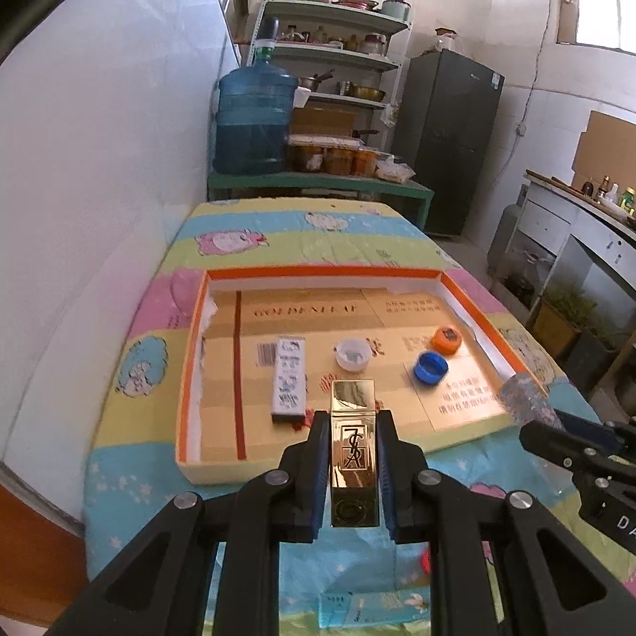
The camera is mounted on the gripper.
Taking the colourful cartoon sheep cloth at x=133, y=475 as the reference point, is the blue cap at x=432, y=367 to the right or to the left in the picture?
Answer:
right
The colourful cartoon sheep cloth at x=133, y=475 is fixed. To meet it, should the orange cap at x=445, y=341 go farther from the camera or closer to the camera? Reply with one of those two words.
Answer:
closer
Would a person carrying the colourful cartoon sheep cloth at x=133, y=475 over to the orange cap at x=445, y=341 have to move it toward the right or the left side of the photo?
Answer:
right
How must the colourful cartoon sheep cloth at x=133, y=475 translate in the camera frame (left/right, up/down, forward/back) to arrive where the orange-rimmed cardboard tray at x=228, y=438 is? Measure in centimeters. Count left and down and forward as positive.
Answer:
-6, -2, 4
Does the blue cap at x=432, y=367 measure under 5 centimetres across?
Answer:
Yes.
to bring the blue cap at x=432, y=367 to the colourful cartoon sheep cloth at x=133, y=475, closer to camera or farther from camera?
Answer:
closer
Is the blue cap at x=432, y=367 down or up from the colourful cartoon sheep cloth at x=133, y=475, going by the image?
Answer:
up
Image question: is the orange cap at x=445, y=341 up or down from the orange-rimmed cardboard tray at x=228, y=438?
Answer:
up
